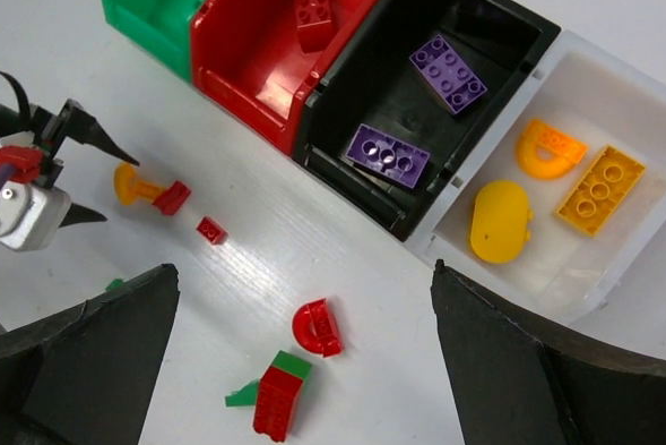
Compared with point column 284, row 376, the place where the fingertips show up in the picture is higher.
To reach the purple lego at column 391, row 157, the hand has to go right.
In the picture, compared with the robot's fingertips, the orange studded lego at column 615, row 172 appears higher.
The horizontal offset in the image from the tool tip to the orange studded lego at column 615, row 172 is 23.0 cm to the right.
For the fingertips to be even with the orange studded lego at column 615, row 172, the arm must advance 16.3 cm.
